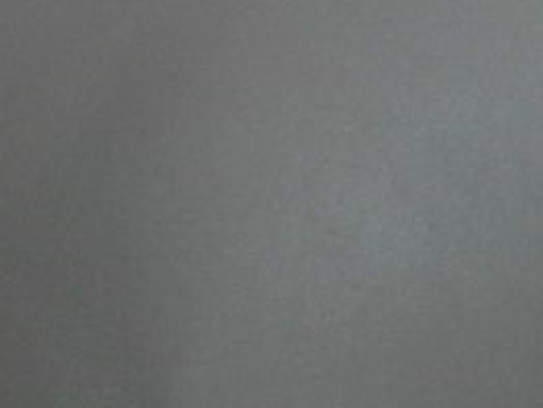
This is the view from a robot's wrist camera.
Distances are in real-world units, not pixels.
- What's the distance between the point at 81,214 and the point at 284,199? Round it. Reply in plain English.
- Straight-line distance, the point at 81,214 to the point at 284,199: 6 centimetres.
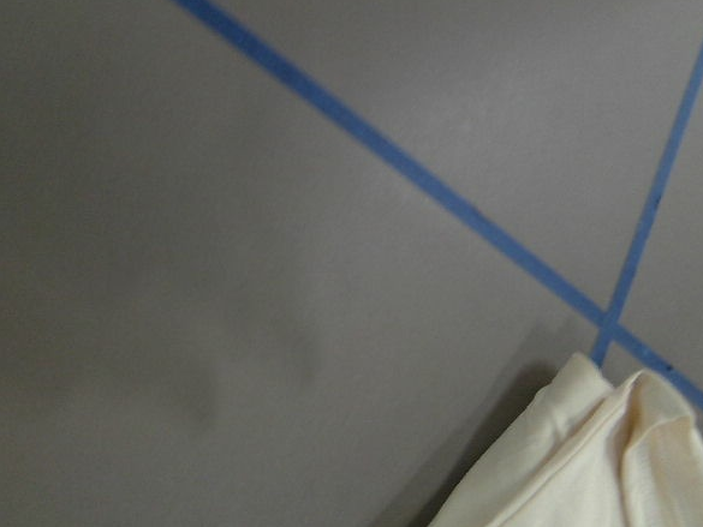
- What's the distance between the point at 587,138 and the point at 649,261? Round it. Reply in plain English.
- Straight-line distance, the point at 587,138 to the point at 649,261: 8 centimetres.
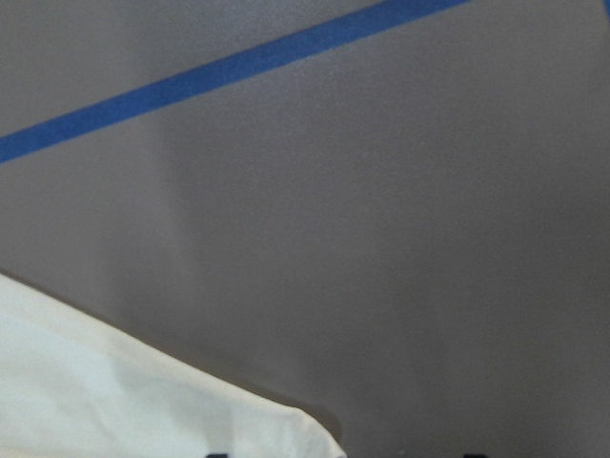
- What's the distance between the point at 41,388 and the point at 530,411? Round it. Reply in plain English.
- Straight-line distance, the point at 41,388 to the point at 530,411: 18 centimetres.
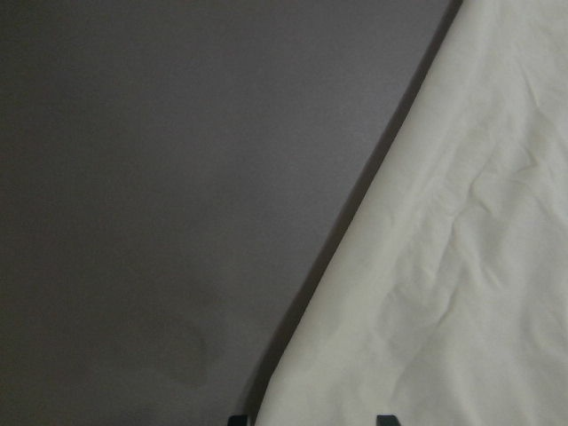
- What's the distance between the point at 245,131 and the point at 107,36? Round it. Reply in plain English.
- Straight-line distance, the point at 245,131 to the point at 107,36: 7 centimetres.
